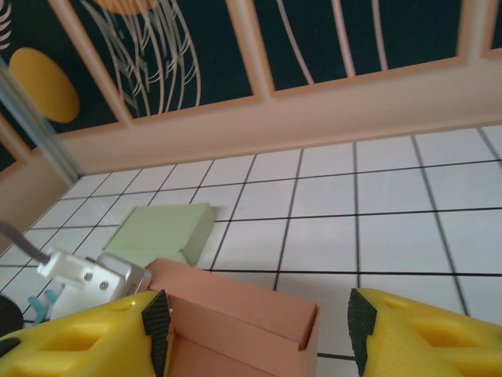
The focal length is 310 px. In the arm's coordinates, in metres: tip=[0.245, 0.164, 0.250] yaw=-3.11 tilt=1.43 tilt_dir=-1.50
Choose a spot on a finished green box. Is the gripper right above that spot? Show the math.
Finished green box: pixel (171, 232)
Where the gripper would land: below the picture
Error right in the picture ≈ -0.187 m
Error up in the picture ≈ 0.294 m
Picture right, in the arm's axes = (cos(yaw), sin(yaw)) = (cos(-3.11), sin(-3.11)) = (-1.000, -0.032)
Picture up, in the arm's axes = (-sin(yaw), cos(yaw)) = (0.032, -1.000)
Move = error right × picture right + error up × picture up = -0.187 × (-1.000, -0.032) + 0.294 × (0.032, -1.000) = (0.196, -0.288) m
Goal = tip + move = (0.245, 0.164) + (0.196, -0.288) = (0.441, -0.124) m
Length of the move = √(0.196² + (-0.288)²) = 0.348 m
Lined up (within 0.02 m)? 0.348 ≥ 0.02, so no
